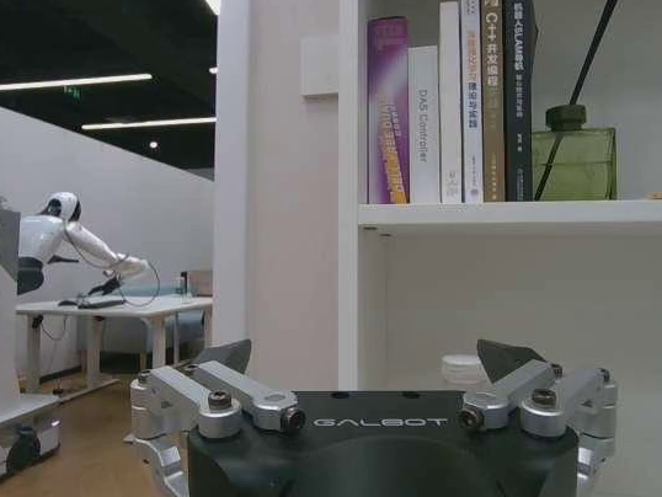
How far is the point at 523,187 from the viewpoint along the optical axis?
45.8 centimetres

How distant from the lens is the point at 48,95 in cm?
701.5

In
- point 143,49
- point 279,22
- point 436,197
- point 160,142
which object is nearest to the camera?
point 436,197

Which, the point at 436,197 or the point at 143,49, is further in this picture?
the point at 143,49

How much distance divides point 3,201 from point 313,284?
218.2 centimetres

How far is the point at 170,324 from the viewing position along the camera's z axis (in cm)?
422.8

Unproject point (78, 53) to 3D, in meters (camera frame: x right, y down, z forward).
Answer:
(-3.343, -2.580, 6.352)

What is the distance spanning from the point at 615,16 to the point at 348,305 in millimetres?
527

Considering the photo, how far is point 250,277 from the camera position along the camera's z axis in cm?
72.3

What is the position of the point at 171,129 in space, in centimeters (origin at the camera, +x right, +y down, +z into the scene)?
(-228.8, -170.6, 693.0)

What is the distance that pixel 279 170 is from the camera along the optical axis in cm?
71.9

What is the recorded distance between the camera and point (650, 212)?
1.269 feet

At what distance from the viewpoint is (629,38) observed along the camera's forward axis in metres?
0.605

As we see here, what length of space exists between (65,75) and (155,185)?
261.1 centimetres

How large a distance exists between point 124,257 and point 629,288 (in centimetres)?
259.4

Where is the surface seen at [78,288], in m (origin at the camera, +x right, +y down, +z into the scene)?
(-2.113, 0.333, 4.068)

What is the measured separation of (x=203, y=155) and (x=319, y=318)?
651.0 cm

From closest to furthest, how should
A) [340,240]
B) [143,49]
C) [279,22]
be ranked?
[340,240] → [279,22] → [143,49]

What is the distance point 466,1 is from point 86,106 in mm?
7618

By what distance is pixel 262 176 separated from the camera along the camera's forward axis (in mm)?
725

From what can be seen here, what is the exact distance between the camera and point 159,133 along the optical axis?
696.8 centimetres

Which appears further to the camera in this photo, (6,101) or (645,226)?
(6,101)

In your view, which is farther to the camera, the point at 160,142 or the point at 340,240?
the point at 160,142
